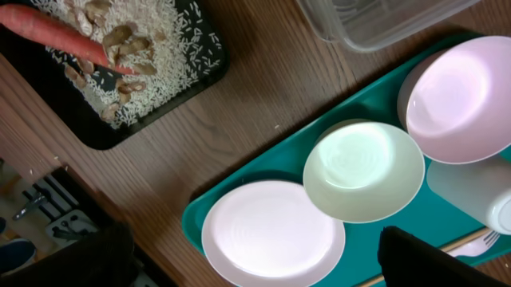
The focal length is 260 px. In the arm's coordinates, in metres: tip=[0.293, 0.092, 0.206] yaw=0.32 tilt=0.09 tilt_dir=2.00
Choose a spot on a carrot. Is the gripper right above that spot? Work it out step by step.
Carrot: at (21, 18)
Going straight down, the gripper lands at: (258, 105)
Error right in the picture ≈ -0.228 m
Error up in the picture ≈ 0.086 m
Picture right, in the arm's axes = (cos(yaw), sin(yaw)) = (cos(0.32), sin(0.32)) = (0.949, 0.315)
Picture up, in the arm's axes = (-sin(yaw), cos(yaw)) = (-0.315, 0.949)
Move = error right × picture right + error up × picture up = -0.228 × (0.949, 0.315) + 0.086 × (-0.315, 0.949) = (-0.243, 0.010) m
Target = tip + move = (0.293, 0.092) + (-0.243, 0.010) = (0.050, 0.102) m
Length of the move = √((-0.243)² + 0.010²) = 0.243 m
Lined up (within 0.02 m)? 0.243 ≥ 0.02, so no
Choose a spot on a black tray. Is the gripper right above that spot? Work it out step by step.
Black tray: at (25, 54)
Going straight down, the gripper lands at: (258, 105)
Error right in the picture ≈ -0.247 m
Error up in the picture ≈ 0.052 m
Picture right, in the arm's axes = (cos(yaw), sin(yaw)) = (cos(0.32), sin(0.32)) = (0.949, 0.315)
Picture up, in the arm's axes = (-sin(yaw), cos(yaw)) = (-0.315, 0.949)
Move = error right × picture right + error up × picture up = -0.247 × (0.949, 0.315) + 0.052 × (-0.315, 0.949) = (-0.251, -0.028) m
Target = tip + move = (0.293, 0.092) + (-0.251, -0.028) = (0.042, 0.064) m
Length of the move = √((-0.251)² + (-0.028)²) = 0.253 m
Lined up (within 0.02 m)? 0.253 ≥ 0.02, so no
